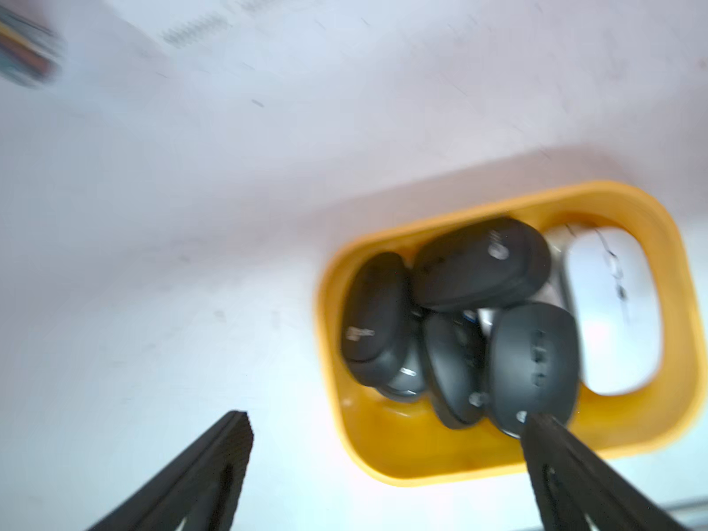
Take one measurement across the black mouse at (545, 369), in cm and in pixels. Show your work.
Real size ≈ 6.1 cm
Edges: (485, 369), (579, 369)
Size in the image = 579 - 485 = 94 px
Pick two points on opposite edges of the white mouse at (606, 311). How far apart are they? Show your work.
Real size ≈ 5.6 cm
Edges: (576, 317), (659, 302)
Size in the image = sqrt((659 - 576)^2 + (317 - 302)^2) = 84 px
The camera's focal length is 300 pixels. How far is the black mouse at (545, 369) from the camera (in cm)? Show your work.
Depth = focal length * real size / size in the image = 300 * 6.1 / 94 = 19.5 cm
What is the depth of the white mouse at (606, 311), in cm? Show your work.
Depth = focal length * real size / size in the image = 300 * 5.6 / 84 = 20.0 cm
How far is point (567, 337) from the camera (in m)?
0.198
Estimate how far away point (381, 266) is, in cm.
23.4
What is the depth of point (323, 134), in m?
0.278
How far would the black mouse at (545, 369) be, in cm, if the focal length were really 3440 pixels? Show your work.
Depth = focal length * real size / size in the image = 3440 * 6.1 / 94 = 223.2 cm
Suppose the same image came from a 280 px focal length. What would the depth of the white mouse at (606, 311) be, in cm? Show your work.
Depth = focal length * real size / size in the image = 280 * 5.6 / 84 = 18.7 cm
